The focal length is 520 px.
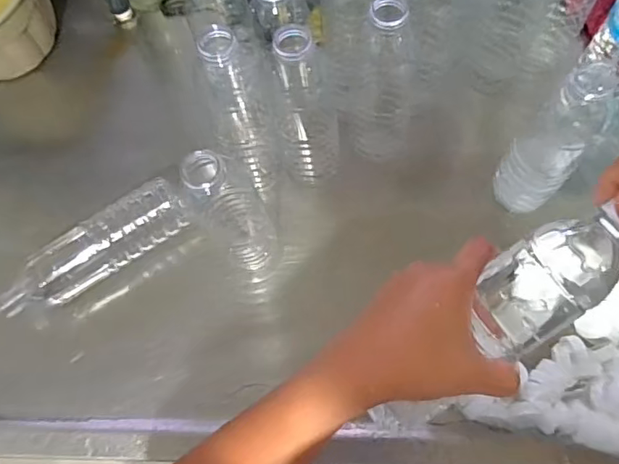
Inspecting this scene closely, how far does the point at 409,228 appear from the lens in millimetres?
606

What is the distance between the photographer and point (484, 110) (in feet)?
2.122

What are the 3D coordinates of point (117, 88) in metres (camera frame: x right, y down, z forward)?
(-0.266, -0.199, 0.729)

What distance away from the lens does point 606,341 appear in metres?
0.479

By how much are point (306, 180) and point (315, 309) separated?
15.0 cm

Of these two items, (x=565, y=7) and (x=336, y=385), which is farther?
(x=565, y=7)

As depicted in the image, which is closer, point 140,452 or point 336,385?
point 336,385

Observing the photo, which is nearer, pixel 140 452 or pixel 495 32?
pixel 140 452

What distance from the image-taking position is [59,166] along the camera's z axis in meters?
0.657

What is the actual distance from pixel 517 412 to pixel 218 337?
0.293 m

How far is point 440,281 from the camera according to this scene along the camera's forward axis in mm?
320

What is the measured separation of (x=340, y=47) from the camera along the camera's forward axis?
49.9 centimetres

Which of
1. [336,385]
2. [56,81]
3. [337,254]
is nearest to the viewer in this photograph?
[336,385]

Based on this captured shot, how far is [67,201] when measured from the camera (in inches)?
25.80

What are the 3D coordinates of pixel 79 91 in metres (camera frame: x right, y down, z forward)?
(-0.303, -0.185, 0.696)

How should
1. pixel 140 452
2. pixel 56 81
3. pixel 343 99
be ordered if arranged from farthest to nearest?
pixel 56 81
pixel 343 99
pixel 140 452

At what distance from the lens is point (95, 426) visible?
515 mm

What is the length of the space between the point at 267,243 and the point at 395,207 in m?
0.154

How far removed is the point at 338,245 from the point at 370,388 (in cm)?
31.8

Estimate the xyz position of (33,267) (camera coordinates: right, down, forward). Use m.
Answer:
(-0.276, 0.036, 0.528)

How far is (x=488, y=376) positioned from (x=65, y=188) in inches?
21.96

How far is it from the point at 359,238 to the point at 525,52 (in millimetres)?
289

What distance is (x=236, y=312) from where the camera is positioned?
549 millimetres
